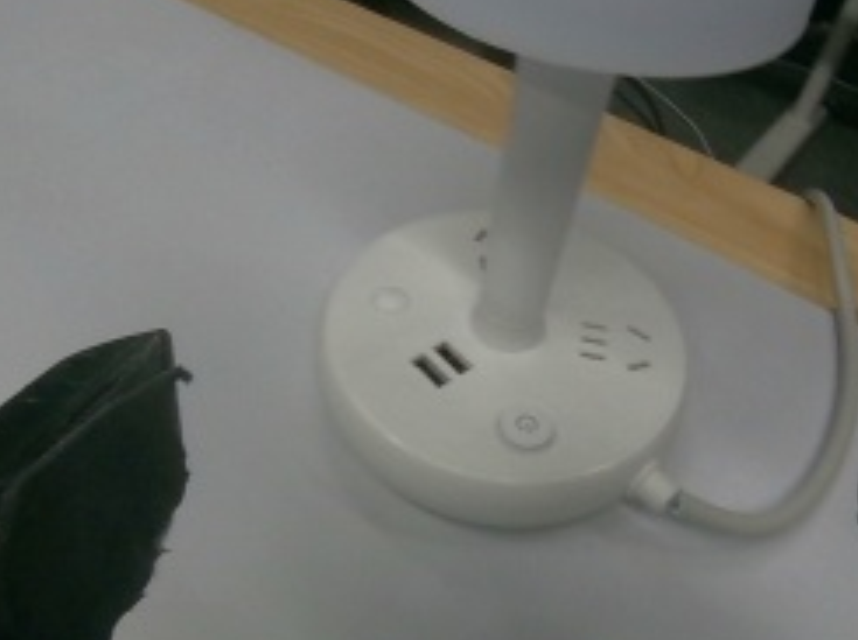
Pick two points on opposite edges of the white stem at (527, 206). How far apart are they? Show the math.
Actual size ≈ 2.0 cm
Edges: (496, 201), (571, 215)
Apparent size = √((571 - 496)² + (215 - 201)²) = 76 px
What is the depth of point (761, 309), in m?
0.301
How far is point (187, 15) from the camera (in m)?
0.415
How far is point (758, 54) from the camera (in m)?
0.135
